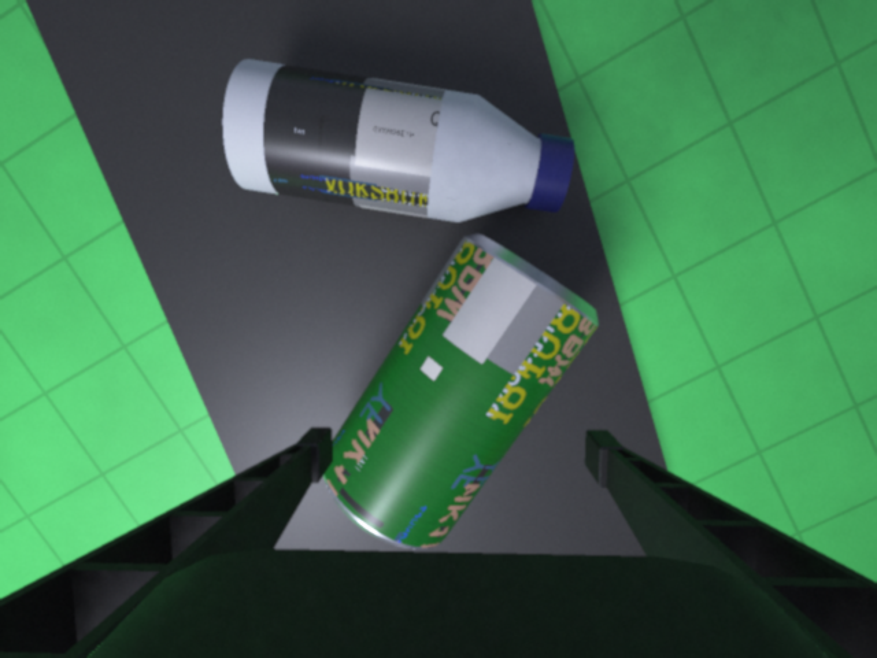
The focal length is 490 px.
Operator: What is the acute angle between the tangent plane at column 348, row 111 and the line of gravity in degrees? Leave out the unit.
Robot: 74
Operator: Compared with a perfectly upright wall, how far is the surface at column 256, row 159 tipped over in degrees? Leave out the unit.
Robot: 54
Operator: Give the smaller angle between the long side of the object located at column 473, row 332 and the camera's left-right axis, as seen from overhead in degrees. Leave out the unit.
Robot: 57
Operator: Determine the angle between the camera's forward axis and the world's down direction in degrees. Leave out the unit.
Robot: 10
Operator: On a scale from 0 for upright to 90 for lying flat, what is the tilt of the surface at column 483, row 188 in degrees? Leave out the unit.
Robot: 49
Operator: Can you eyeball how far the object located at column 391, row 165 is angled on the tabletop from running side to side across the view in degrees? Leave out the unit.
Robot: 9
